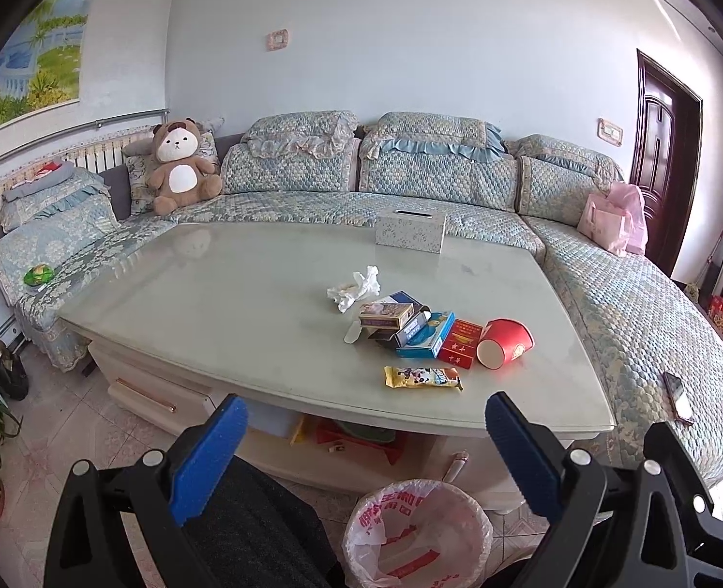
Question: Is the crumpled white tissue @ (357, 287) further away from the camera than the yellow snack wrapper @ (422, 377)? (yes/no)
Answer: Yes.

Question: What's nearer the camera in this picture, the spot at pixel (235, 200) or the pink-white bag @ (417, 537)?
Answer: The pink-white bag @ (417, 537).

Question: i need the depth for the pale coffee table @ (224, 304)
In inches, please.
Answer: About 22.9 in.

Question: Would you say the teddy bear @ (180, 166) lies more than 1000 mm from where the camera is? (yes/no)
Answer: Yes.

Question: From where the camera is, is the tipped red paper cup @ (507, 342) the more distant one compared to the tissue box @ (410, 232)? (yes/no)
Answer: No.

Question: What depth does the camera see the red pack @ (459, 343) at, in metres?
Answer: About 0.452 m.

